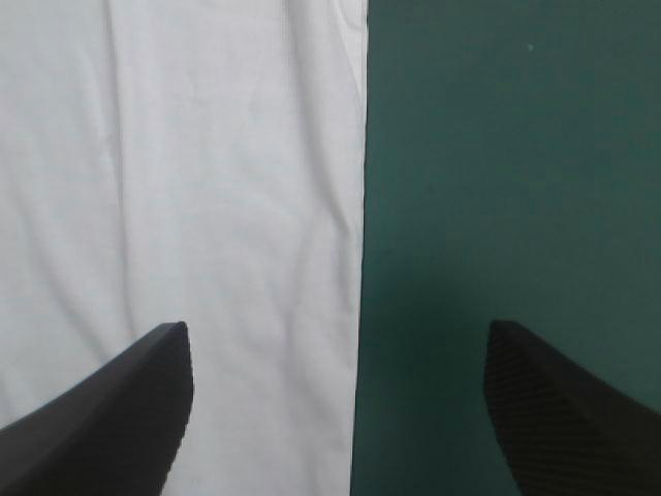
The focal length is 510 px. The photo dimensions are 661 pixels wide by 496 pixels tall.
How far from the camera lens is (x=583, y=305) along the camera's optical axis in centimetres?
23.6

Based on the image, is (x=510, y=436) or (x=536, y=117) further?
(x=536, y=117)

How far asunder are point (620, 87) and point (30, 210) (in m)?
0.317

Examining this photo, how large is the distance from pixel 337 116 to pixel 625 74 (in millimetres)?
140

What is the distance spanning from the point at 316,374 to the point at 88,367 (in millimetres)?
124

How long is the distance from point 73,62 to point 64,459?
27.1 cm

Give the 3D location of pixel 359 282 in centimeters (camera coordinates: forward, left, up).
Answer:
(25.5, -1.5, -3.0)

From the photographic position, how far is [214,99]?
27.2 cm

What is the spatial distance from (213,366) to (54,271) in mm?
106

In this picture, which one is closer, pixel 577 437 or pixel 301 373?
pixel 577 437

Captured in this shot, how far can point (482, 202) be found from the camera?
25.0 cm

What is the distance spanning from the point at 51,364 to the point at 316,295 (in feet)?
0.492

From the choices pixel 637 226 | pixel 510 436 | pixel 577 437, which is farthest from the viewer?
pixel 637 226

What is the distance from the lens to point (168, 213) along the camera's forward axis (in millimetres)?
270

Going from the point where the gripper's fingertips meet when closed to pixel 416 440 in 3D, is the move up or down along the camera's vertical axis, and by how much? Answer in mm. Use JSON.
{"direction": "down", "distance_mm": 70}

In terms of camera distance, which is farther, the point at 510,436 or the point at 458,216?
the point at 458,216

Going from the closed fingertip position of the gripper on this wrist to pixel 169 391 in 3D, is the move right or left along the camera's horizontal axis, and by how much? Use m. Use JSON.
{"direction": "left", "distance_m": 0.035}

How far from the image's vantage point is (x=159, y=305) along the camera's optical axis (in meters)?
0.269

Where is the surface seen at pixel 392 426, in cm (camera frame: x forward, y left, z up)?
(24.4, -3.0, -9.6)

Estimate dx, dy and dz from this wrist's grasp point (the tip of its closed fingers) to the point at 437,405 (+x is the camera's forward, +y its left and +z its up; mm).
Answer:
(119, -49, -54)

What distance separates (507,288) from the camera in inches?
9.55

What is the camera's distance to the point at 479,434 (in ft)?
0.776

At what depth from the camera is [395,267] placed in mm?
253

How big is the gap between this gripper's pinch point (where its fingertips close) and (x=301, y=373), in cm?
13.9

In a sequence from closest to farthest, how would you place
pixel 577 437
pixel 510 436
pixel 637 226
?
pixel 577 437 → pixel 510 436 → pixel 637 226

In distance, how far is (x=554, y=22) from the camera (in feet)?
0.837

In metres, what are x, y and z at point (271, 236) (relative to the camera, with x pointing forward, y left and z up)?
(0.262, 0.030, -0.007)
